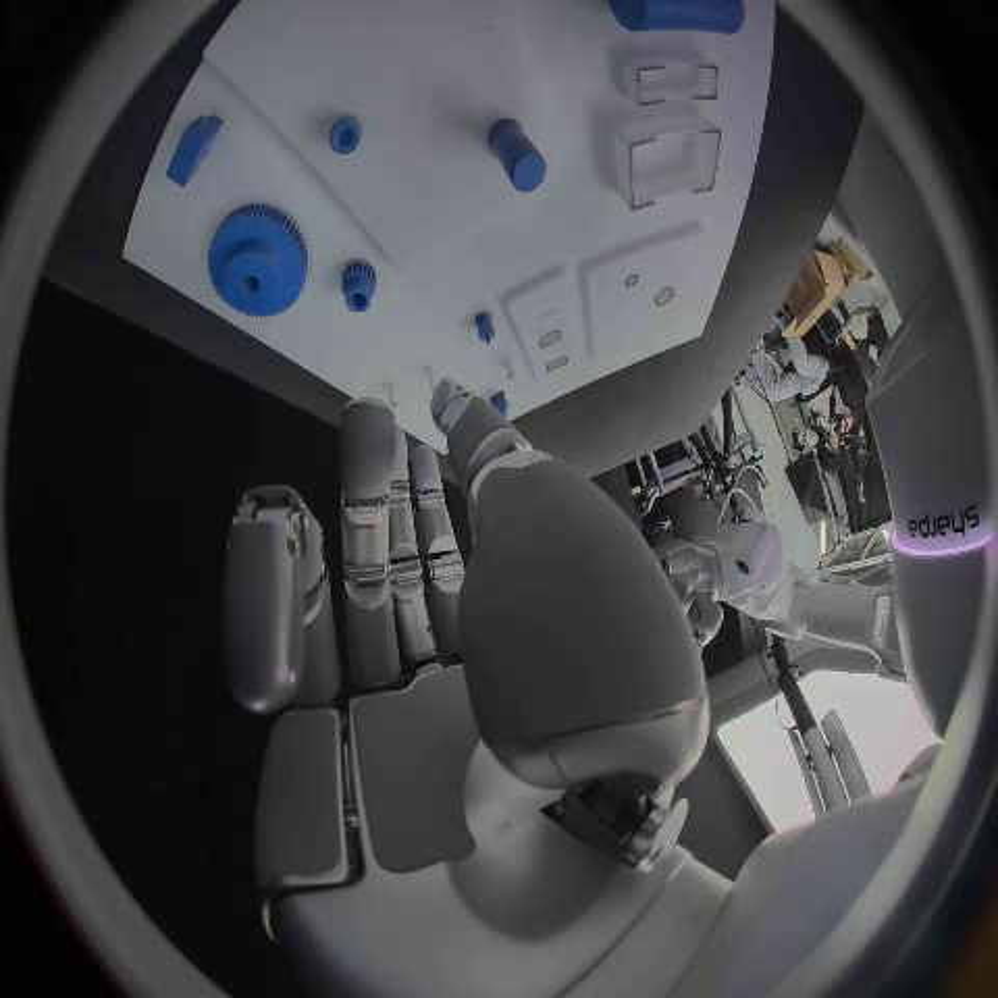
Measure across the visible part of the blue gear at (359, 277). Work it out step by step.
Actual size ≈ 2.6 cm
Opposite edges: (359, 260), (359, 310)
Size in the image = 310 - 260 = 50 px
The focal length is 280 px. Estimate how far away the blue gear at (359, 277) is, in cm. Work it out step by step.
Depth = focal length * actual size / size in the image = 280 * 2.6 / 50 = 14.6 cm
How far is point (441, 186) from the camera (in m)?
0.106
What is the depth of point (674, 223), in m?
0.147
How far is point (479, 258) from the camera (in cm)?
16.0
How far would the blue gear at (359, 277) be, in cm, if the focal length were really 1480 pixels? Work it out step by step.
Depth = focal length * actual size / size in the image = 1480 * 2.6 / 50 = 77.0 cm
